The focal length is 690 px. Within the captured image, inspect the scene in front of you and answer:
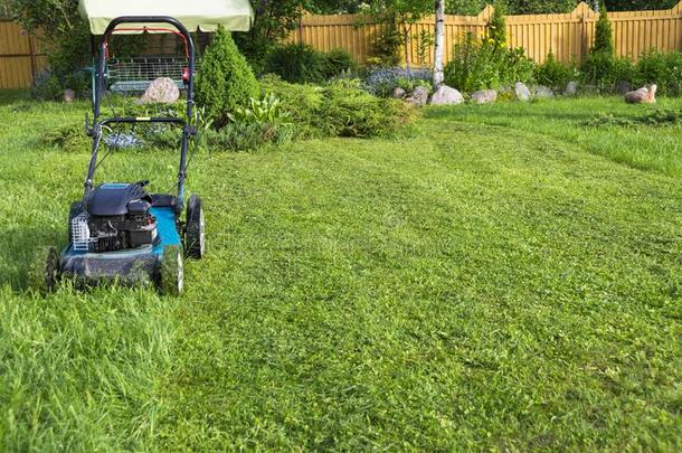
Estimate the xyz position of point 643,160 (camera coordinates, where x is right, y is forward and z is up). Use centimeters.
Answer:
(333, 757, 73)

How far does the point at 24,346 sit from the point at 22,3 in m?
15.5

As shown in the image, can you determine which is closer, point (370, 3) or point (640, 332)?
point (640, 332)

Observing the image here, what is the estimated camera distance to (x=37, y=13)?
16.4 m

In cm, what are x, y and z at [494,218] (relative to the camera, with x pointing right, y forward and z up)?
(125, 557, 6)

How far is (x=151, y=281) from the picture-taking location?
3.87m

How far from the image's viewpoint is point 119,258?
3.78 meters

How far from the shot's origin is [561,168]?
756 cm

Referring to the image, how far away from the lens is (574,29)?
19.8 metres

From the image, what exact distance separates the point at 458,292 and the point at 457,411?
1.28 metres

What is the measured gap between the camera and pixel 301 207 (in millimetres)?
6082

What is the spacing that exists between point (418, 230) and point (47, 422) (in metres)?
3.29

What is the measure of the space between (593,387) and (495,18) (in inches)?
663

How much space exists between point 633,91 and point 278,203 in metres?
12.0

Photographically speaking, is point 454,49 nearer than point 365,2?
Yes

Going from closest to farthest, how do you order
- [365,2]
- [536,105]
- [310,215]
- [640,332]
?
[640,332]
[310,215]
[536,105]
[365,2]

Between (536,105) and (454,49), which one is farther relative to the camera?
(454,49)

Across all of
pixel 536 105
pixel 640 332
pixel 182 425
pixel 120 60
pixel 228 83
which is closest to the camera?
pixel 182 425

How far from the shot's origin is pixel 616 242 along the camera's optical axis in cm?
487

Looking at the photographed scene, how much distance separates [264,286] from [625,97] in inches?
482

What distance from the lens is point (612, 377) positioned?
2965 mm

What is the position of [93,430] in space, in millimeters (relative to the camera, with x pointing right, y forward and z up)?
(-893, 2477, -734)

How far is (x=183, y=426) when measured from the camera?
2.69 metres
